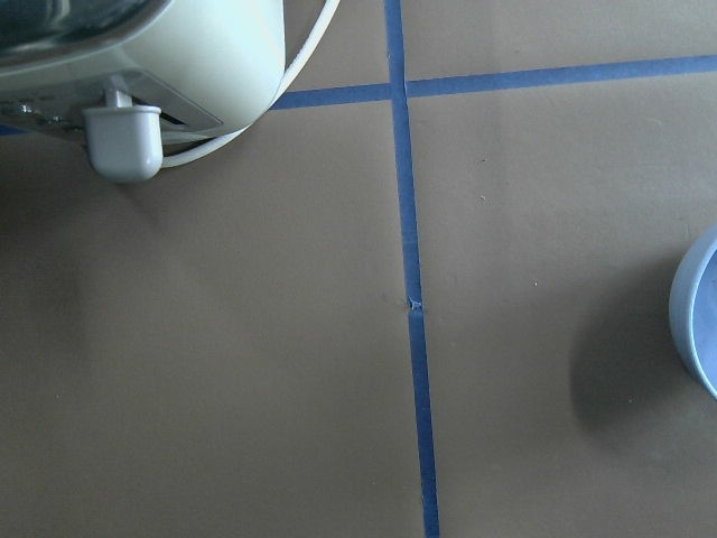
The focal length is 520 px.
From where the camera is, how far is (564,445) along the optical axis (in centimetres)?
33.7

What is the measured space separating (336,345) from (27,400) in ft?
0.674

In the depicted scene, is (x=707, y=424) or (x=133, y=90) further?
(x=707, y=424)

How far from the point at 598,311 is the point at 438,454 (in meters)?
0.137

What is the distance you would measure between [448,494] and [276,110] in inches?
10.60

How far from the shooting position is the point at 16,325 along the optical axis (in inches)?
13.16

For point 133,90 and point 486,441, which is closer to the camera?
point 133,90

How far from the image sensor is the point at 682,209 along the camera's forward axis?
32.2 centimetres

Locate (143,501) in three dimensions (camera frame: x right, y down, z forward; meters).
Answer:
(-0.142, 0.152, 0.344)

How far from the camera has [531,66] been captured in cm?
31.6

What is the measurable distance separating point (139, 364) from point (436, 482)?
20.7cm

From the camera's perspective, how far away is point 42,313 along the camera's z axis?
33.4 cm

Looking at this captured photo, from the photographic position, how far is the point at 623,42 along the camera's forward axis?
31.4 centimetres

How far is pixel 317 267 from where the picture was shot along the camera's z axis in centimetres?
32.9

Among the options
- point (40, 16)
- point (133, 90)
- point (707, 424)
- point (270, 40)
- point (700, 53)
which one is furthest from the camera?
point (707, 424)

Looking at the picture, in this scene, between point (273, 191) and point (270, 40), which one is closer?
point (270, 40)

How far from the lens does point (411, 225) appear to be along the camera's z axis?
326 mm

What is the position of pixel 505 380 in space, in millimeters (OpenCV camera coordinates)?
(94, 69, 334)

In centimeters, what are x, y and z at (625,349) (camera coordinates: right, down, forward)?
(16.9, 4.9, 33.1)

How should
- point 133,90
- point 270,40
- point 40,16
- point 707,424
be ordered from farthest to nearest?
1. point 707,424
2. point 270,40
3. point 133,90
4. point 40,16

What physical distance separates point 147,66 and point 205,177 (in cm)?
15.3

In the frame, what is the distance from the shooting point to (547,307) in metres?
0.329

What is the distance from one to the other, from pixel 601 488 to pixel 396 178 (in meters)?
0.241
